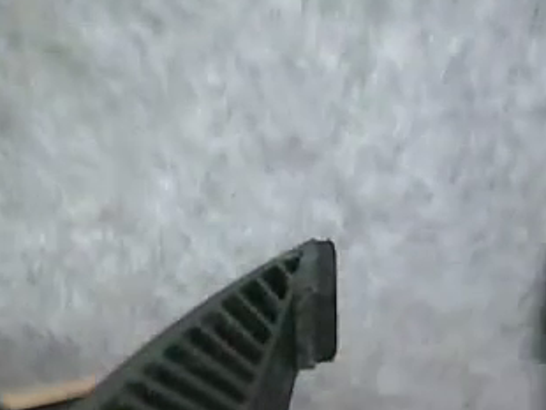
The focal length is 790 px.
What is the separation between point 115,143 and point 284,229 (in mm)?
50

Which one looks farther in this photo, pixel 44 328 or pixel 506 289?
pixel 44 328

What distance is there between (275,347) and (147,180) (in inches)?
4.66

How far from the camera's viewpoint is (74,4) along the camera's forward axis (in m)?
0.194

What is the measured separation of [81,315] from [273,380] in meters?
0.157

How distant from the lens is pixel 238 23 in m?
0.189

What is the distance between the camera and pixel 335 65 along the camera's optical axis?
0.191 m

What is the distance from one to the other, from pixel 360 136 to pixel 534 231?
0.055m

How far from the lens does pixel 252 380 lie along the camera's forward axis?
0.105 meters

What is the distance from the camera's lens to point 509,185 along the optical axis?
0.203 m

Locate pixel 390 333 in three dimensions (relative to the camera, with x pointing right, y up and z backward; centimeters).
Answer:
(3.5, -3.9, -24.0)

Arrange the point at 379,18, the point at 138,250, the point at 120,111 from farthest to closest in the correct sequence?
the point at 138,250 > the point at 120,111 > the point at 379,18

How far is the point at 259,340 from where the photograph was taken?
0.116 meters

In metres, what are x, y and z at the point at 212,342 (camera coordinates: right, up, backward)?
(-0.008, -0.018, -0.110)

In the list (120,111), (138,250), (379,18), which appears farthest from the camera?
(138,250)

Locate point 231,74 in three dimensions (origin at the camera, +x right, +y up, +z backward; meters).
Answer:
(-0.010, 0.032, -0.198)

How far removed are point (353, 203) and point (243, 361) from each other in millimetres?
112

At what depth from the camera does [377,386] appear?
25.4 centimetres

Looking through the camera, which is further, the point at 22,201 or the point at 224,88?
the point at 22,201

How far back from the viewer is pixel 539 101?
18.7 centimetres

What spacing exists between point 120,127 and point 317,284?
0.343 feet

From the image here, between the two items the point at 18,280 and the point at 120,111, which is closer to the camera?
the point at 120,111

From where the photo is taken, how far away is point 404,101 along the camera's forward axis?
194 millimetres
